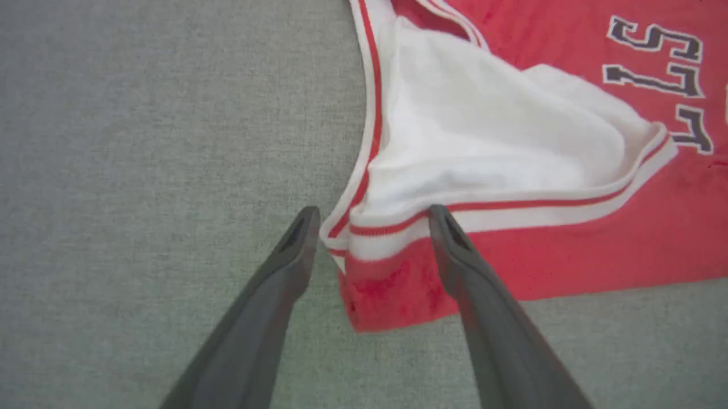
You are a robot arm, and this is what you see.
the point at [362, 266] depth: 0.110 m
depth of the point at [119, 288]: 0.112 m
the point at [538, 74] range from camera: 0.134 m
